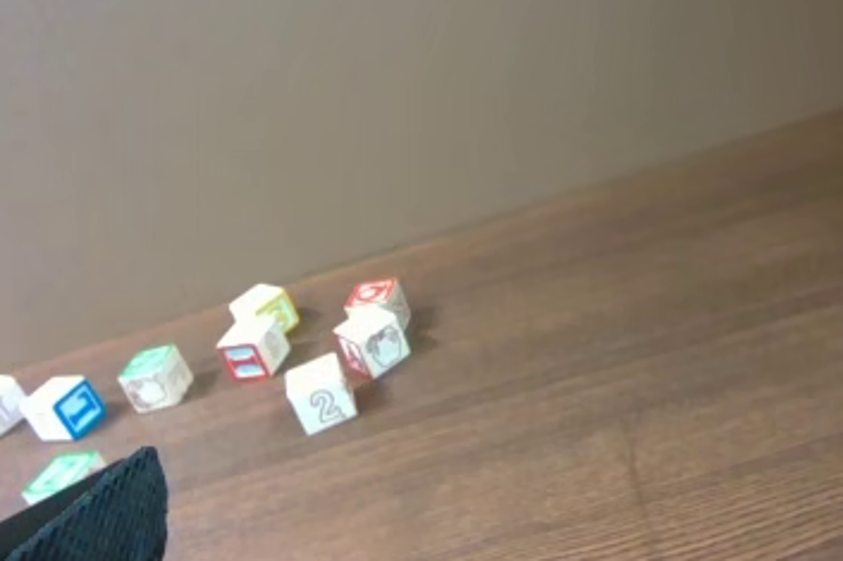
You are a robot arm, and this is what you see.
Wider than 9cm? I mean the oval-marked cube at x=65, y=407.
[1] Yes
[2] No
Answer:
[2] No
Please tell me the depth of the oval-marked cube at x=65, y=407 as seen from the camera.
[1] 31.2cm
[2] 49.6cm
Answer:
[2] 49.6cm
